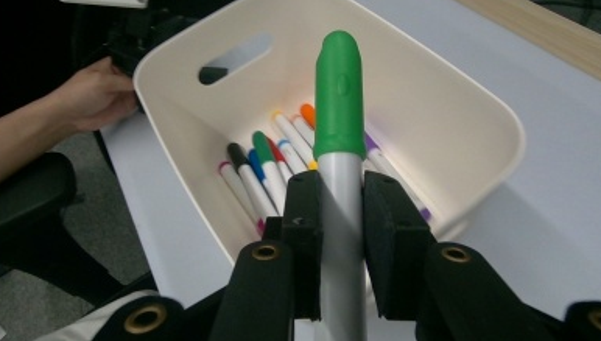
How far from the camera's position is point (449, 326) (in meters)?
0.05

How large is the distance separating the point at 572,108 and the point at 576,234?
5.46 inches

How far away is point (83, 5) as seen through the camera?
353 millimetres

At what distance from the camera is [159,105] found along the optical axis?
0.945 feet

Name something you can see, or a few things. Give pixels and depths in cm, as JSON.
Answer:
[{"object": "marker", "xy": [338, 133], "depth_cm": 10.4}]

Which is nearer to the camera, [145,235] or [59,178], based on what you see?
[145,235]

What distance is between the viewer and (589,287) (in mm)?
258

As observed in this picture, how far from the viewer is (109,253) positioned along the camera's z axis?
114.0 cm

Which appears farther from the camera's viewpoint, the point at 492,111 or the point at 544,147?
the point at 544,147

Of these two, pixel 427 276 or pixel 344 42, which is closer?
pixel 427 276

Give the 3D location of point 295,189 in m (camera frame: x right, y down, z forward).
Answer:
(-0.001, 0.005, 0.094)

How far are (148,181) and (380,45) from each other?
296mm

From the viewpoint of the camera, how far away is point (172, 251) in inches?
13.58

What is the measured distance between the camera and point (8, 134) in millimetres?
370

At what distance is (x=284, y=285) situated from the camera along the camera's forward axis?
61 millimetres

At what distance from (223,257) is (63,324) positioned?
1049mm

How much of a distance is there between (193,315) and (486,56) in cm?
43.7

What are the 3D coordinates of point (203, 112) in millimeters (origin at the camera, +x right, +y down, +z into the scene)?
(-99, -58, 345)
